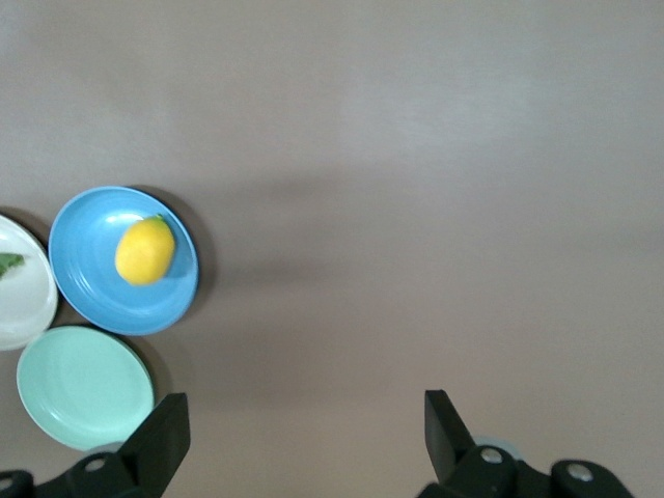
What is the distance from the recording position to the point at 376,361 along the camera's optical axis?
0.554 metres

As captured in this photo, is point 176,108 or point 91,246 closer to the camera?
point 176,108

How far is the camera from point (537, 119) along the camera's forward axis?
0.459 m

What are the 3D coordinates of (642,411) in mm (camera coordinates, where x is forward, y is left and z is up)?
(539, -417, -218)

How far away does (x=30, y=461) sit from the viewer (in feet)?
2.137

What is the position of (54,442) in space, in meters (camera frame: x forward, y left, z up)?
(0.636, 0.448, -0.307)

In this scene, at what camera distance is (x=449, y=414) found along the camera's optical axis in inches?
5.05

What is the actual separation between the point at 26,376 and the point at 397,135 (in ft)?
2.044

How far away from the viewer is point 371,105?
47.1 centimetres

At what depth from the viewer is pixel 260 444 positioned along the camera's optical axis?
60.5 cm

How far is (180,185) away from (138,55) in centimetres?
16.0

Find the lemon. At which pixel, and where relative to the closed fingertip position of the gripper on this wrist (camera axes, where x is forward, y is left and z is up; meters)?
(143, 250), offset (0.308, 0.215, 0.060)

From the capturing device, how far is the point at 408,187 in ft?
1.612

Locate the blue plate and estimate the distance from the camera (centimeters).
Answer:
[99,301], 55.4 centimeters

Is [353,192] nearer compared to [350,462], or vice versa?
[353,192]

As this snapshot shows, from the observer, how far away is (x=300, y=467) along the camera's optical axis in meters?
0.610

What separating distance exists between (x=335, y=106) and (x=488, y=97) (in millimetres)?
176

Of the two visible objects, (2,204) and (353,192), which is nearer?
(353,192)

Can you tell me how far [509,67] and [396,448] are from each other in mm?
527
